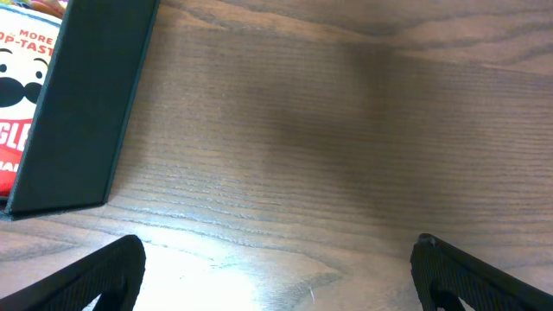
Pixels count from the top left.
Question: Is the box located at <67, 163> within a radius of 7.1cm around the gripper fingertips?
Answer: no

